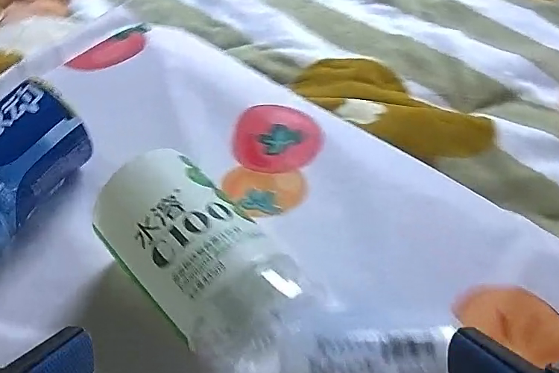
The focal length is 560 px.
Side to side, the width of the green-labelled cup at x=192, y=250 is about 5cm.
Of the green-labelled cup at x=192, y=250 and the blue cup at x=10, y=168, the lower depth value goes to the green-labelled cup.
